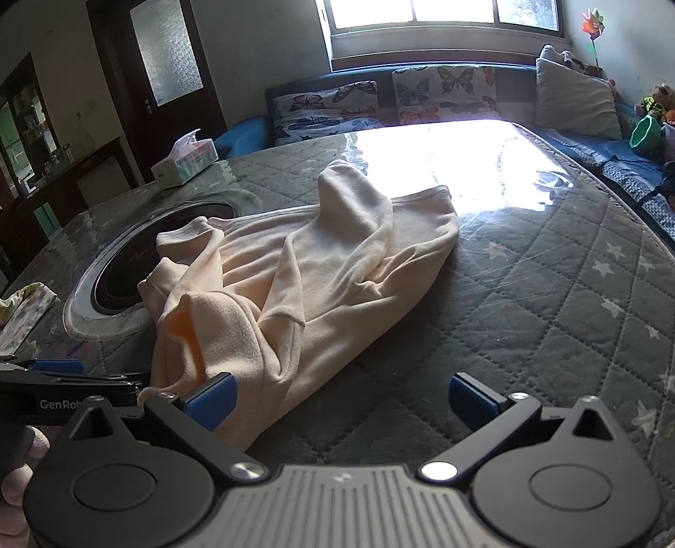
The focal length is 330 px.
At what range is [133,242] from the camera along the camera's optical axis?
17.08 inches

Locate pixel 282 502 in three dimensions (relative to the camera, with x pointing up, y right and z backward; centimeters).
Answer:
(-3.8, -1.0, -4.4)

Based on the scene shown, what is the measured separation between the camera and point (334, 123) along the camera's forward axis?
1.62 meters

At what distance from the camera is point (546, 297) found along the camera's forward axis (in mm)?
200

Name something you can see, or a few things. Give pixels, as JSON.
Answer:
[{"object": "crumpled cream sweatshirt", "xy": [307, 274]}]

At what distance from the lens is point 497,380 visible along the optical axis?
16.3 cm

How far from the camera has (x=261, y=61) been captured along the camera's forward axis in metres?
1.69

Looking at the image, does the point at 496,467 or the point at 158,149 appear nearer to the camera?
the point at 496,467

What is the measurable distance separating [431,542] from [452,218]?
0.26 m

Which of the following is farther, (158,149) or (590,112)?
(158,149)

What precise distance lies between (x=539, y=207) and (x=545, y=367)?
0.663ft

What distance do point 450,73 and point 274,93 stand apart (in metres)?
1.03

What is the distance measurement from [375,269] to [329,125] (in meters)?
1.59

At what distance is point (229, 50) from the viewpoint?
1.64 metres

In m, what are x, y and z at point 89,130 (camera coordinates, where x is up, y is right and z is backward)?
(1.216, -2.019, -1.903)

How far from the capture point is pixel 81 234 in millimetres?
562

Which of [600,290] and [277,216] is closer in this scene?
[600,290]

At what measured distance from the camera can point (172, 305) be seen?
0.632ft
